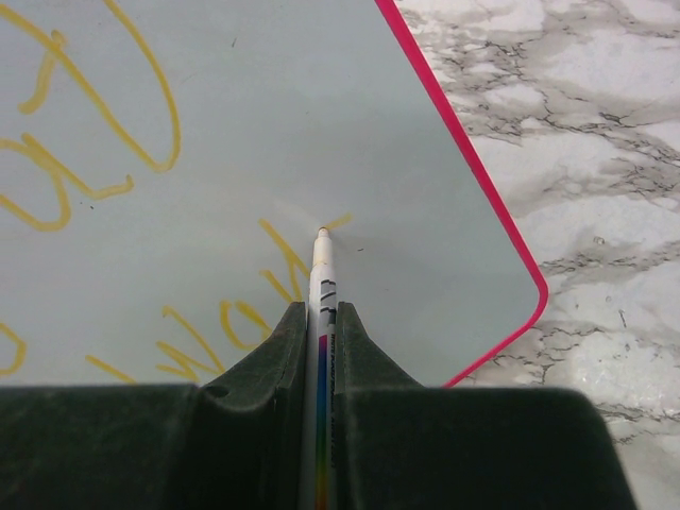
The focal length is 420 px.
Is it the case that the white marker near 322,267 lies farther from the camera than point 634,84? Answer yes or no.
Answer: no
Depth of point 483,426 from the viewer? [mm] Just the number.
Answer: 33
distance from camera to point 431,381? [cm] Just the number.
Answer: 25.5
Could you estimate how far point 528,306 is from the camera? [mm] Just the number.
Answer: 245
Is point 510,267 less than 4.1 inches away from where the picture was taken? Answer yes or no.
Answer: no
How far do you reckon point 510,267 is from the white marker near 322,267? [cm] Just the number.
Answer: 11.7
